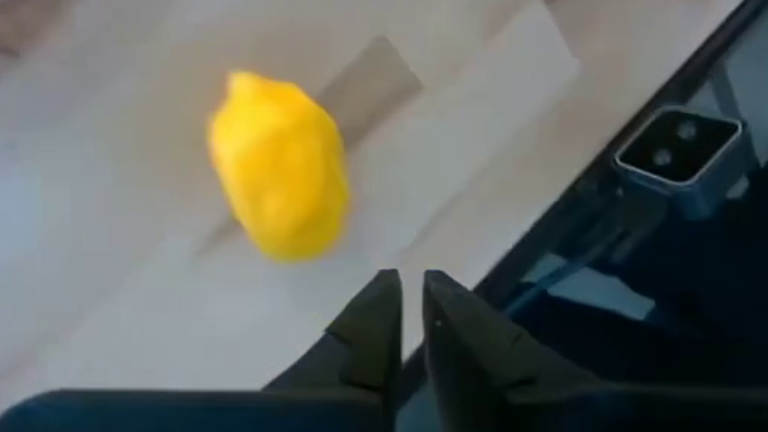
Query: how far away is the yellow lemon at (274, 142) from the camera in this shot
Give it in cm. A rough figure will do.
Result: roughly 15 centimetres
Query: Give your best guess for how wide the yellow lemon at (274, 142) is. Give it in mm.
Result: roughly 42 millimetres
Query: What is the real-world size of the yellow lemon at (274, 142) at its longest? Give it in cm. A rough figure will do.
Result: roughly 7 centimetres
